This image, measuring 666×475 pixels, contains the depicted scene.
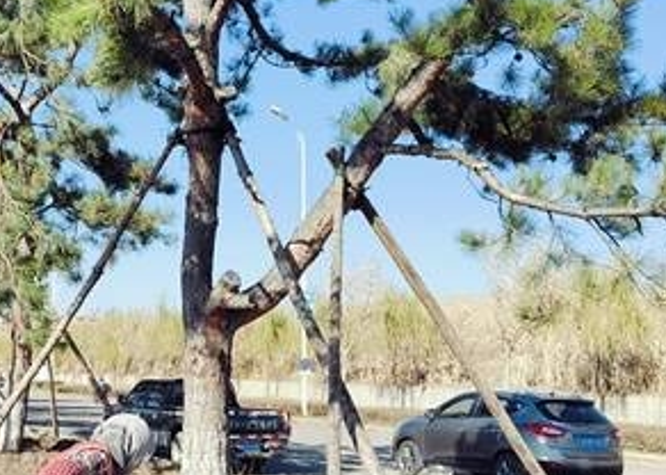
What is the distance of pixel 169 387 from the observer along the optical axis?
56.9ft

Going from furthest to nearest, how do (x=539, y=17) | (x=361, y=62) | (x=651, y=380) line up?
1. (x=651, y=380)
2. (x=361, y=62)
3. (x=539, y=17)

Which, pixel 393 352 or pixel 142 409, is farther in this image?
pixel 393 352

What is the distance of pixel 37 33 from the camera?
197 inches

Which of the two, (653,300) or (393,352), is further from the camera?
(393,352)

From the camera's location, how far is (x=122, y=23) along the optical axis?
4936mm

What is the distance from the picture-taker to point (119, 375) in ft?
188

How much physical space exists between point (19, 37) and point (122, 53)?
1.93 feet

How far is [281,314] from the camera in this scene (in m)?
42.4

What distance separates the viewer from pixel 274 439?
15830 millimetres

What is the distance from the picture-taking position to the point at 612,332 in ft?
97.4

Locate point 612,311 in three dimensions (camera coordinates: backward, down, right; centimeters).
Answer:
(-692, 48, 175)

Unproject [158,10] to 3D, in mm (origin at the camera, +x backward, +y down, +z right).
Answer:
(-4884, -1048, -809)

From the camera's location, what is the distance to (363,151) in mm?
6238

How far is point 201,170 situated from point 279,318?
3613 cm

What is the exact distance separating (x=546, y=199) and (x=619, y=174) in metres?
0.41

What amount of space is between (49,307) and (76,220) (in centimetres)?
124

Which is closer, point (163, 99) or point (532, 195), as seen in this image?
point (532, 195)

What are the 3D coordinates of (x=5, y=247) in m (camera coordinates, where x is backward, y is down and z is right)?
(-10.03, 0.09, -3.20)

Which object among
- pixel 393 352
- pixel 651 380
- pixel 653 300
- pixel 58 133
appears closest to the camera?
pixel 653 300

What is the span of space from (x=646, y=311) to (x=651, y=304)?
15.3 inches

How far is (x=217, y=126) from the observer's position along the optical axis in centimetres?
671

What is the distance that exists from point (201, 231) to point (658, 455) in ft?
61.9
